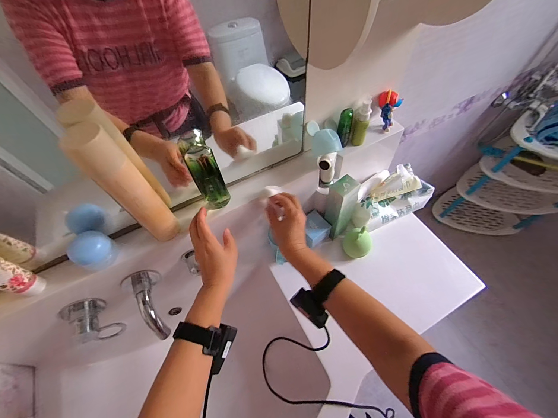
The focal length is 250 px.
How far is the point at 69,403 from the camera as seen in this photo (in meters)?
0.49

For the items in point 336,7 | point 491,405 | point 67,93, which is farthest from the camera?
point 67,93

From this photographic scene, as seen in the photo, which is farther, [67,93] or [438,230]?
[438,230]

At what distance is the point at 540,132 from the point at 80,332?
1.73 m

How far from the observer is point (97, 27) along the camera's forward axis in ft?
1.93

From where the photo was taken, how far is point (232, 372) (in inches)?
23.32

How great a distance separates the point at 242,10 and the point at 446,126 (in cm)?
151.7

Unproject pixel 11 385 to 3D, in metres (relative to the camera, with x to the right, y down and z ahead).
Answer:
(-0.515, 0.340, 0.473)

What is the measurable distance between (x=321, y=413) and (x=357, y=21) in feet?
2.11

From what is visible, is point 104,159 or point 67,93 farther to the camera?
point 67,93

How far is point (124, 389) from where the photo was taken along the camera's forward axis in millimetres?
529

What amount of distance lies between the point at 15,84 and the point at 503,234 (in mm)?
2901

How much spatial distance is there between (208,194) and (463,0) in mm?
520

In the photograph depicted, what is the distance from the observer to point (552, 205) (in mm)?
1309

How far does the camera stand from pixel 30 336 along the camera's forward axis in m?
0.53

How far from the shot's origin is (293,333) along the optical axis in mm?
574

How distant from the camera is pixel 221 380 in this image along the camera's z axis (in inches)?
23.00

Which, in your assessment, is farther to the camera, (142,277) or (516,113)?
(516,113)

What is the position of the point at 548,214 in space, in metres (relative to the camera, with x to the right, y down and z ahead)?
(1.470, 0.027, 1.342)

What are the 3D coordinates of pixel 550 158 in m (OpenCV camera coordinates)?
(1.208, -0.223, 1.092)

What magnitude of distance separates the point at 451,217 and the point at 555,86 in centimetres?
84.0

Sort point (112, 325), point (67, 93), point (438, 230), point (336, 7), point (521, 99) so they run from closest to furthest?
point (336, 7) < point (112, 325) < point (67, 93) < point (521, 99) < point (438, 230)

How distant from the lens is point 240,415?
0.54 meters
